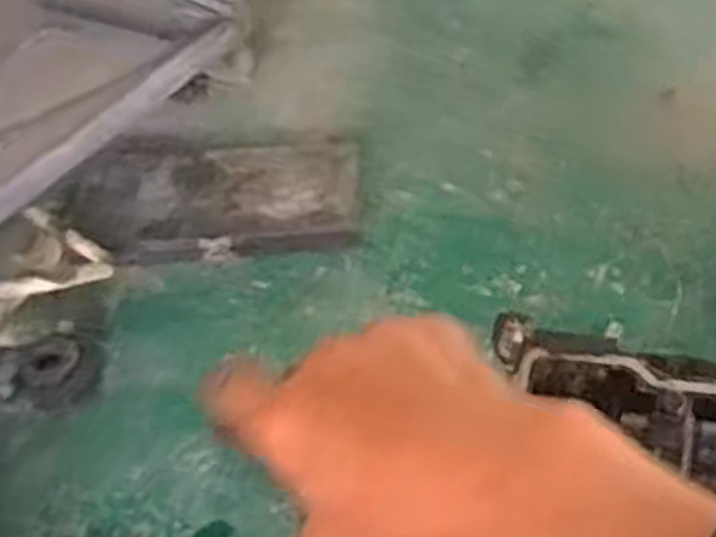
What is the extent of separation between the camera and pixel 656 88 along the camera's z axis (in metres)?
1.463

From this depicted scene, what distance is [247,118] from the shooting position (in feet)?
4.845

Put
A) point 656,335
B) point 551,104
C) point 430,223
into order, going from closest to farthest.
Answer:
point 656,335 → point 430,223 → point 551,104

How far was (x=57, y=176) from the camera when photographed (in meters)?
1.300

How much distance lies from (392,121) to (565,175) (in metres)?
0.233

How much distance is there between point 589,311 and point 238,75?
56.7cm

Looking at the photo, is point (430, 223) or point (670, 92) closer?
point (430, 223)

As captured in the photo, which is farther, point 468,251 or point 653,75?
point 653,75

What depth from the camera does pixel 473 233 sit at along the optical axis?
1276 mm

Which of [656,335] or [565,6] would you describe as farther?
[565,6]

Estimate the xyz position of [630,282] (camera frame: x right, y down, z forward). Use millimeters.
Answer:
(314, 15, 1223)

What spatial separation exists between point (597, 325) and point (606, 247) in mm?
116

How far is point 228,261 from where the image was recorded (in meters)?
1.261

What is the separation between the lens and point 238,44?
143.3 cm

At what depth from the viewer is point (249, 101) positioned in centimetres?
149.4

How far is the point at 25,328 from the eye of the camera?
1178 millimetres

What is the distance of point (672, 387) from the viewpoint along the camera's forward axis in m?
0.479

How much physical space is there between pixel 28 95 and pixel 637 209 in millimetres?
704

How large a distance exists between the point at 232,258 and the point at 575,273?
0.381m

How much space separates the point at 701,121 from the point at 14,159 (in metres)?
0.822

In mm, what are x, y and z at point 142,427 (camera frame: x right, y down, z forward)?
(-195, 153, 1103)

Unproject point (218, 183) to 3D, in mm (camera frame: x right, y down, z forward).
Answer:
(-149, -95, 1321)

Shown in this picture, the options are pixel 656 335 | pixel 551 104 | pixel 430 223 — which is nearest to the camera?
pixel 656 335
